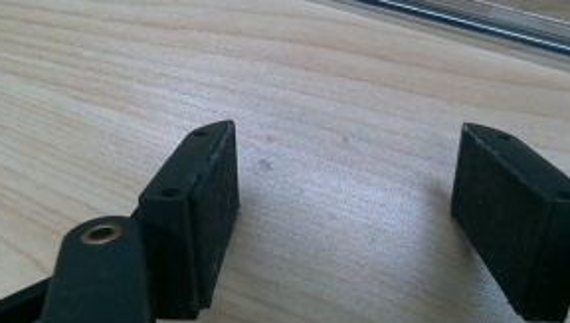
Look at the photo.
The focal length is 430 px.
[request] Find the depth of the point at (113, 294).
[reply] 5.1 centimeters
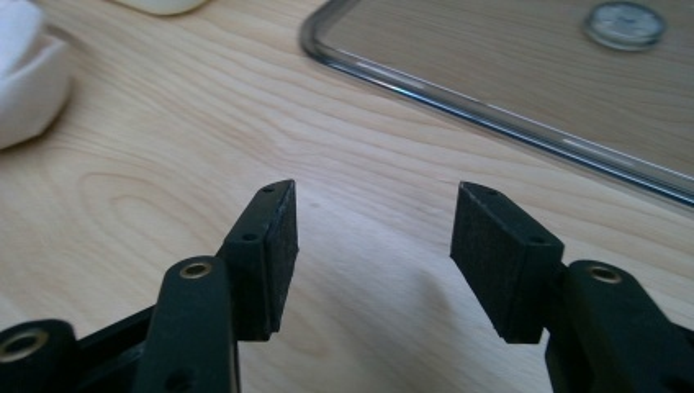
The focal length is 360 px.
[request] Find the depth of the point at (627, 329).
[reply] 5.3 centimeters
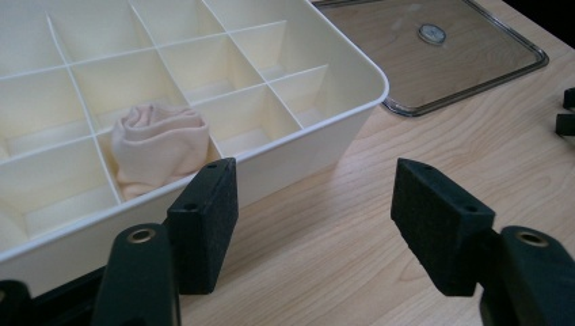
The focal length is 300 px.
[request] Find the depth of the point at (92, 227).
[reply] 11.7 centimeters
